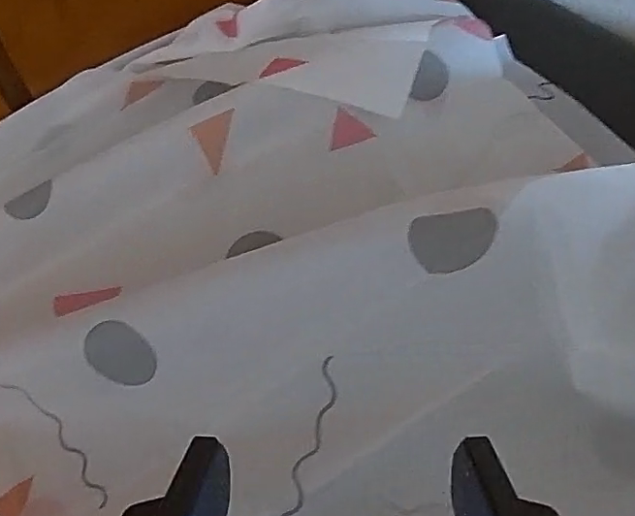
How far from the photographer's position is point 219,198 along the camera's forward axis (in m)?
0.306

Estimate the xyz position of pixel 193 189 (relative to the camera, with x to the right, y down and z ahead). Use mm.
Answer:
(-66, -36, 310)

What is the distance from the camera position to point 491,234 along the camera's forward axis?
198mm

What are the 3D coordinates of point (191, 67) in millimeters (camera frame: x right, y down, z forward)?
(-80, -121, 359)

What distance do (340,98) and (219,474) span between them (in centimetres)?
24.5

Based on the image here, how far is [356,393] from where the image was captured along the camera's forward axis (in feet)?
0.731

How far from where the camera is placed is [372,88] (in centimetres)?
31.4

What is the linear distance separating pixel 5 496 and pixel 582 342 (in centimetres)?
25.1

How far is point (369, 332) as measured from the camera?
0.217 meters

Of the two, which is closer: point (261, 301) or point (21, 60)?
point (261, 301)

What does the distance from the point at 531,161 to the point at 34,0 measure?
33.0 centimetres

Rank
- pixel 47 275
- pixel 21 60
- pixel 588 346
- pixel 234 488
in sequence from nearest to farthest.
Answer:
pixel 588 346 < pixel 234 488 < pixel 47 275 < pixel 21 60

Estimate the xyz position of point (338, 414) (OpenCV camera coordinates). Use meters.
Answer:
(0.008, 0.060, 0.222)

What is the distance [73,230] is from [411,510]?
8.64 inches

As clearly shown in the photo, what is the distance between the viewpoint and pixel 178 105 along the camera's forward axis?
1.162ft

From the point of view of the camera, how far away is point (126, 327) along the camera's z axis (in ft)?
0.740

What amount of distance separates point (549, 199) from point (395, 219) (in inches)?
2.14

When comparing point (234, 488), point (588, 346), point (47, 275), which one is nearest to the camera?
point (588, 346)

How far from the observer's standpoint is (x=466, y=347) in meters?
0.215

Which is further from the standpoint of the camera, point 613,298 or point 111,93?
point 111,93

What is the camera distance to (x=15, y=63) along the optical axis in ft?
1.197

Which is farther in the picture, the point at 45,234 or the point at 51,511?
the point at 45,234

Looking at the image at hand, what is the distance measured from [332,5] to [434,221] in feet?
0.621
